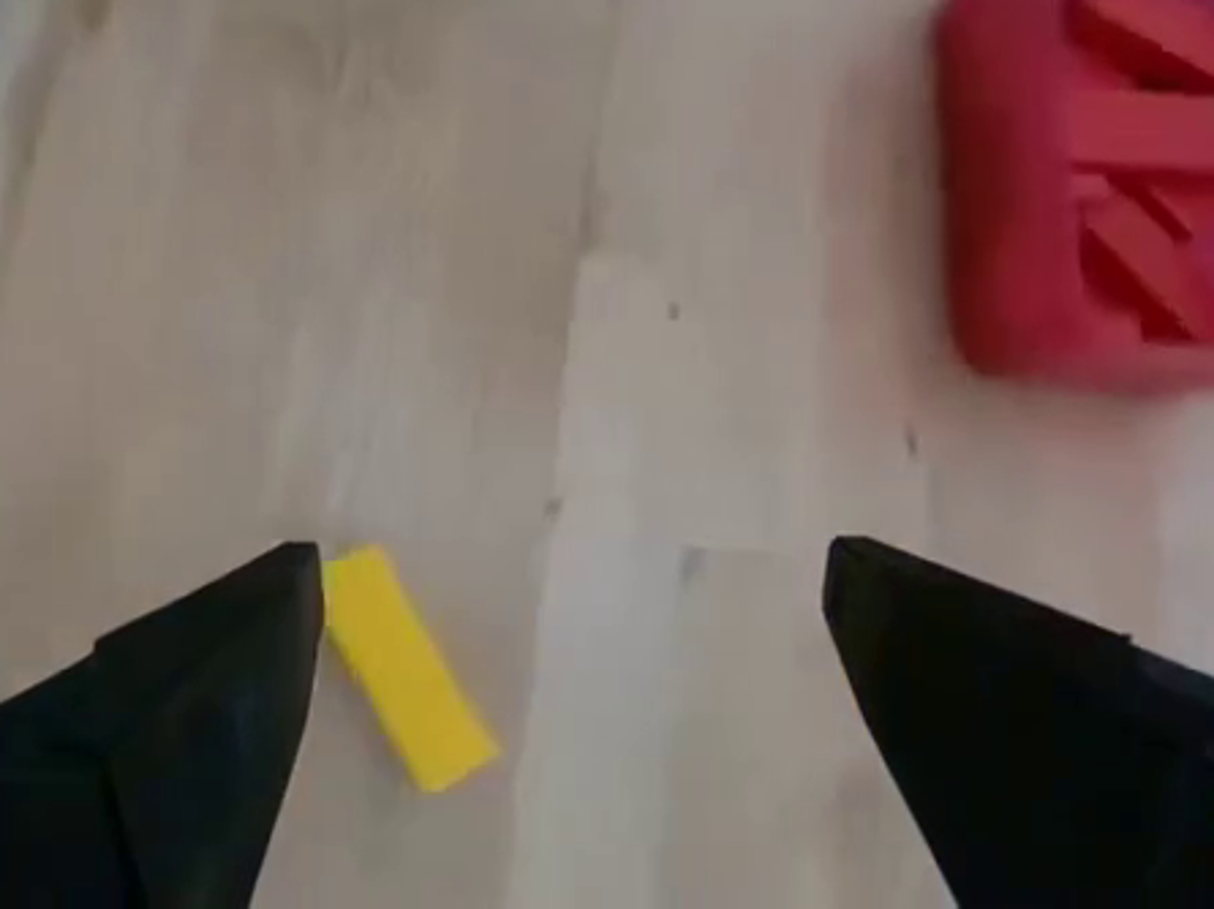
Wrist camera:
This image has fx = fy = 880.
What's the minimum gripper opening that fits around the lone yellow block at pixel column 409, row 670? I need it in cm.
2.6

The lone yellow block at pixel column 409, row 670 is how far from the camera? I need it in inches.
10.4

